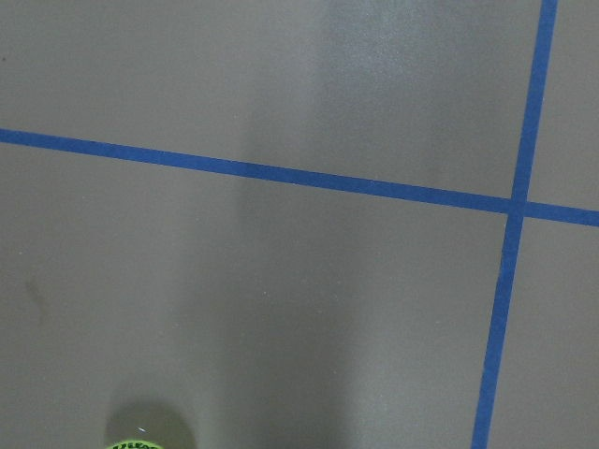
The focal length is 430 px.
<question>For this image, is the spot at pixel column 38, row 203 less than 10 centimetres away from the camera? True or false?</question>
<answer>false</answer>
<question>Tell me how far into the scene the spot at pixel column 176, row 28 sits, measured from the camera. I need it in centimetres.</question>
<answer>roughly 30.9 centimetres</answer>
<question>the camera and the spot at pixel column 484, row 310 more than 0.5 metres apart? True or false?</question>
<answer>false</answer>
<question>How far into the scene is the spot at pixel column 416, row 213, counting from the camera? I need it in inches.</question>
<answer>roughly 11.5 inches</answer>
